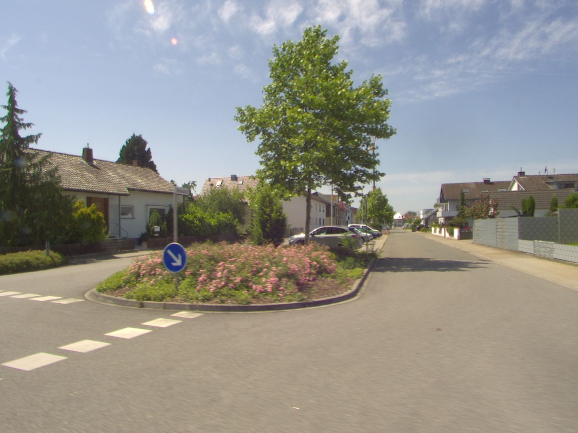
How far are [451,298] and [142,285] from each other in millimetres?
7233

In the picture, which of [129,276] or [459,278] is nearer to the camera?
[129,276]

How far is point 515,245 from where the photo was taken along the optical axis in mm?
23490

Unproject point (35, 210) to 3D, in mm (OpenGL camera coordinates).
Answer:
(-12837, 281, -19187)

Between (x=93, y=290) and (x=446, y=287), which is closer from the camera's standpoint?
(x=93, y=290)

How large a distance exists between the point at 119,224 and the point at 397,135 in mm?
20386

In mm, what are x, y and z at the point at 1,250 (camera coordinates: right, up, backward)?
(-12731, -1450, -16667)

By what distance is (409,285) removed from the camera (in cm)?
1140

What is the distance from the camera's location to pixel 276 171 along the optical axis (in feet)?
61.3

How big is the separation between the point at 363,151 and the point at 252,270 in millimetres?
11893

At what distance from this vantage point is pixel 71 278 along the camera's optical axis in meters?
12.3

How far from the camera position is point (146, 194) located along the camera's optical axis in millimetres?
31021

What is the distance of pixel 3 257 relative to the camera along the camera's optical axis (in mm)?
14471

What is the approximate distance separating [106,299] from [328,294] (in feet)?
16.0

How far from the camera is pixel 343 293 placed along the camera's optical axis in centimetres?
933

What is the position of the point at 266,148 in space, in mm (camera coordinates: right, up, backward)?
(-1073, 3072, -18554)

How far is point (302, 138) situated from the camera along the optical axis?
16605 millimetres

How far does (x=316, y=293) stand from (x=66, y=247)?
16383 millimetres

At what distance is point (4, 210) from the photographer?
55.9ft

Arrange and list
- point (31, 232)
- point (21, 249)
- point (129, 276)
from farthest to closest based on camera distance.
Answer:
point (31, 232) → point (21, 249) → point (129, 276)

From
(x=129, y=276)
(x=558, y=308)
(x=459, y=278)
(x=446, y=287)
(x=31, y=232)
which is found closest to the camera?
(x=558, y=308)

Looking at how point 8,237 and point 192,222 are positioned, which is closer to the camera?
point 8,237

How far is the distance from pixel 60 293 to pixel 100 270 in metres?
5.44
